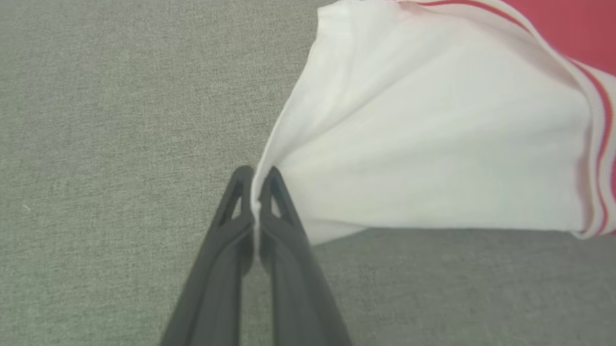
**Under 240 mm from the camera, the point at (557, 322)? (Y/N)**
Y

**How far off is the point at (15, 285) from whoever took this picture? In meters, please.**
Its depth is about 0.143 m.

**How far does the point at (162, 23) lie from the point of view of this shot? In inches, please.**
8.7 in or so.

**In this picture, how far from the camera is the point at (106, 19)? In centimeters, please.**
It's about 22.4 cm away.

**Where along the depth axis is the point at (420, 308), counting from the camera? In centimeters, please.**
Looks like 15.4 cm.

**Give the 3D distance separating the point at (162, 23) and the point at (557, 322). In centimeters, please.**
About 28.5 cm.

